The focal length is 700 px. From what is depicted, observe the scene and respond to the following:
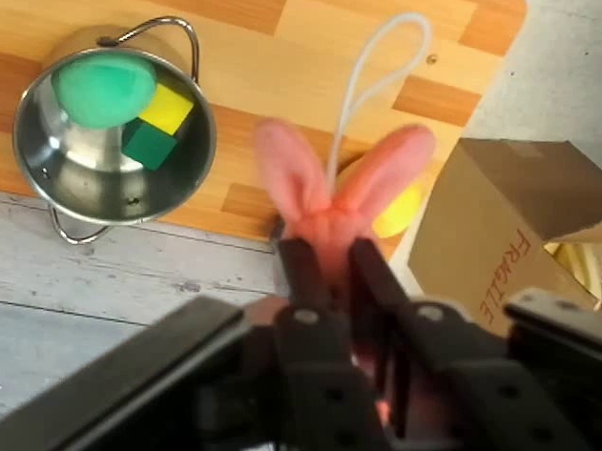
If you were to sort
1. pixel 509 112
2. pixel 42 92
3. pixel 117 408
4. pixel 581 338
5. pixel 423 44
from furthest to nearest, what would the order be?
1. pixel 509 112
2. pixel 423 44
3. pixel 42 92
4. pixel 581 338
5. pixel 117 408

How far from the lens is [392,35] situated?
52.5 centimetres

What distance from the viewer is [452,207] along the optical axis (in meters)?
1.411

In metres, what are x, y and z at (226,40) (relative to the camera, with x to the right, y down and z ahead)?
(-0.052, -0.129, 0.482)

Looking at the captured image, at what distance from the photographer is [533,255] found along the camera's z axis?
3.907ft

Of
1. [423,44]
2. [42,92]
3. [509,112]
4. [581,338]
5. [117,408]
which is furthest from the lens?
[509,112]

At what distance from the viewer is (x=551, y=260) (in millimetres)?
1144

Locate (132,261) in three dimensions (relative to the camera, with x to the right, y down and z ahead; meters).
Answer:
(-0.121, 0.026, 0.493)

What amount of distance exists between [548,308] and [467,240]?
1271 mm

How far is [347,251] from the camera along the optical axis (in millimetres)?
162

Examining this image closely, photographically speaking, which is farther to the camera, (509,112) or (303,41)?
(509,112)

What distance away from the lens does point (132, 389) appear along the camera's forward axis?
9.6 centimetres

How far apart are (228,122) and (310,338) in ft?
1.350

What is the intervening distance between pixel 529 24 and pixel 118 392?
1.330 metres

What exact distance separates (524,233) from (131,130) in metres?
0.882

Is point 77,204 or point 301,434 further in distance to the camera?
point 77,204

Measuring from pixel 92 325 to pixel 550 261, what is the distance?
2.923 ft

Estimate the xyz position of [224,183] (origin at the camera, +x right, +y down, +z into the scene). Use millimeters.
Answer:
(-61, -33, 546)

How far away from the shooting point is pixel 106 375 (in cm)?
10.0

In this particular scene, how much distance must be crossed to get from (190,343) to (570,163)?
140.3 cm

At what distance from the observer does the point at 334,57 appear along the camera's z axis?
0.521 meters

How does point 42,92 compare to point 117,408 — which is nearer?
point 117,408

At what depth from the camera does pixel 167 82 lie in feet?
1.459
